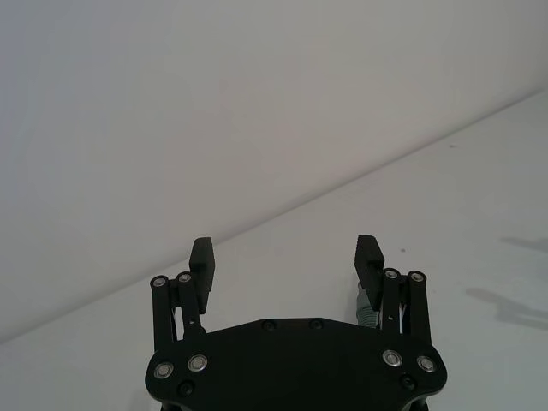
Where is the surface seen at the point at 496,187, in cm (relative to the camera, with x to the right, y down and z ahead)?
(28.5, -2.4, 42.7)

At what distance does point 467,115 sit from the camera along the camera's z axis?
607 mm

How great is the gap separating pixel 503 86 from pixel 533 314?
53.5 cm

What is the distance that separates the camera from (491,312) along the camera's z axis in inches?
10.64

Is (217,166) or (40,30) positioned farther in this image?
(217,166)

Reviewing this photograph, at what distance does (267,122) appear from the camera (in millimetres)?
395

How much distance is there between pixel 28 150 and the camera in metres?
0.274

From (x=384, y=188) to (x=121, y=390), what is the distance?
14.55 inches

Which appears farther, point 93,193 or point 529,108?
point 529,108

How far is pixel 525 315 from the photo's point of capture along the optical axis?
0.265m

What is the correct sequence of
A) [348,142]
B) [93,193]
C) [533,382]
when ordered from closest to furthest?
[533,382] < [93,193] < [348,142]

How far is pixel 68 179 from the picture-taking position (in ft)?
0.981

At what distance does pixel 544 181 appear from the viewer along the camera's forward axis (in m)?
0.428

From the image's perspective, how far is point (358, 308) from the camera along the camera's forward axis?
0.283 meters

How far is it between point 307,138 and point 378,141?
14.0 cm

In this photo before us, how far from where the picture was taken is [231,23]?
320 millimetres

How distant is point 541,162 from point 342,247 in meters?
0.343

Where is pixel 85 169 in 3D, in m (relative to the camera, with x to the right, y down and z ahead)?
(-0.170, -0.034, 0.302)

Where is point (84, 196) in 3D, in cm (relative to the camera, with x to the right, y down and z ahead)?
(-17.6, -1.0, 31.3)

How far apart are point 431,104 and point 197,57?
1.315 feet

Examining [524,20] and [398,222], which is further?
[524,20]

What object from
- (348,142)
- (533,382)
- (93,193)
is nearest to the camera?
(533,382)

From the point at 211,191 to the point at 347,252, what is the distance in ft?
0.547
